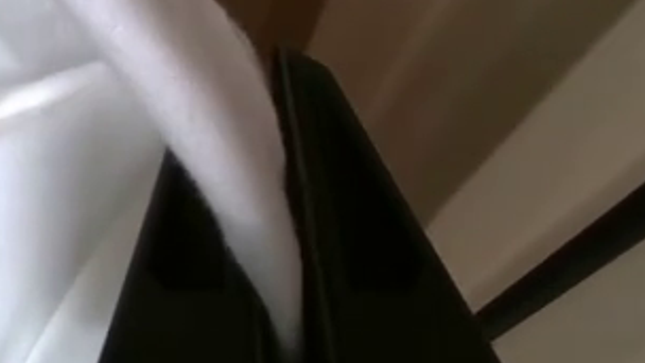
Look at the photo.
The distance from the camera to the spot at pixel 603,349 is 743 millimeters.
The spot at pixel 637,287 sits 662 millimeters from the camera.
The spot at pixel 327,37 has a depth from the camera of 641 millimeters.
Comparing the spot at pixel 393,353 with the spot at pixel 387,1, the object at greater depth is the spot at pixel 387,1.
